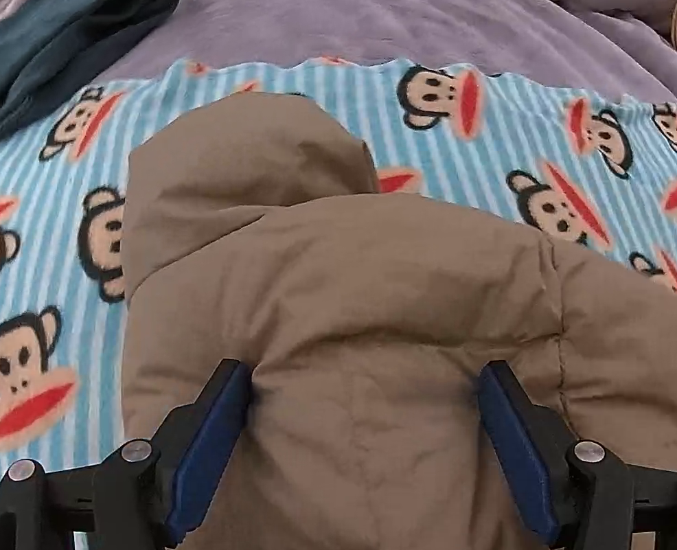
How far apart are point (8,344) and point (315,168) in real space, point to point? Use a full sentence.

Going straight from point (8,344) to point (315,168) covers 211 millimeters.

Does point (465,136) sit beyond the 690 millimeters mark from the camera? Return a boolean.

false

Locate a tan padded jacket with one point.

(362,310)

